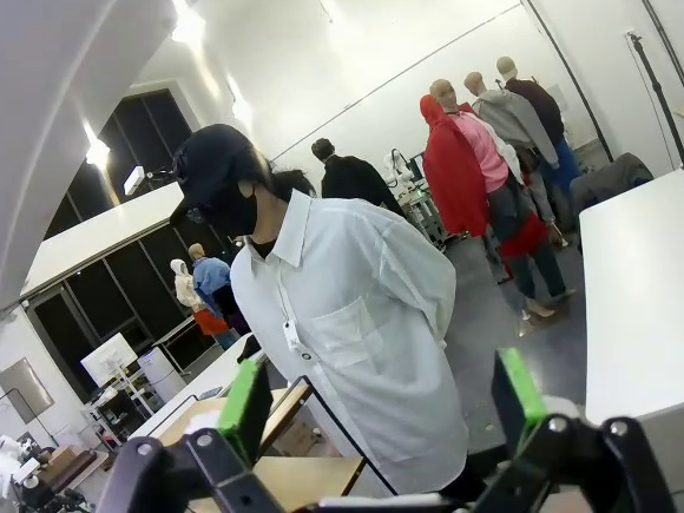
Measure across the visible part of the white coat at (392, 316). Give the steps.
Actual size ~ 40.7 cm
Opposite edges: (318, 390), (448, 262)
Size in pixels = sqrt((448 - 318)**2 + (390 - 262)**2) = 182 px
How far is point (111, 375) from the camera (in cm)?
457.2
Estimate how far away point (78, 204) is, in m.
5.114
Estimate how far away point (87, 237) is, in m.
5.135
